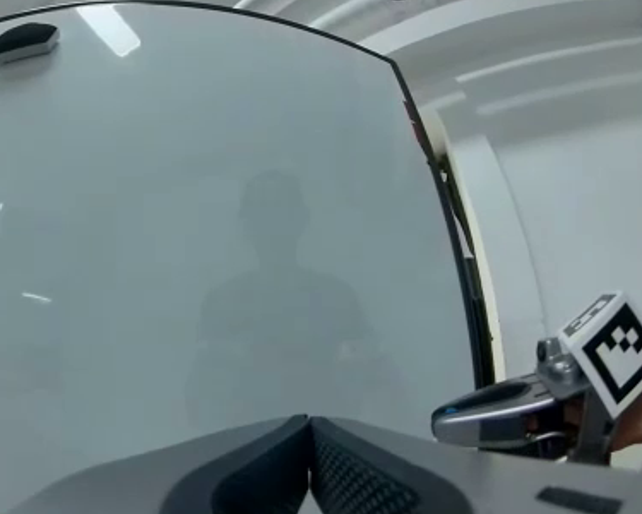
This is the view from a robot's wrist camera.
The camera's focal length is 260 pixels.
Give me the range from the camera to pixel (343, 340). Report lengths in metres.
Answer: 0.262
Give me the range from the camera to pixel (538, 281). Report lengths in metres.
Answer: 0.548
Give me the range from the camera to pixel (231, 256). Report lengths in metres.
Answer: 0.245
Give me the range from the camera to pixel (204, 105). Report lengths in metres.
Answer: 0.294
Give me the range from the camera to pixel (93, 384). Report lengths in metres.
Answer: 0.155
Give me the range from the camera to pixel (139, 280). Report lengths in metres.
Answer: 0.202
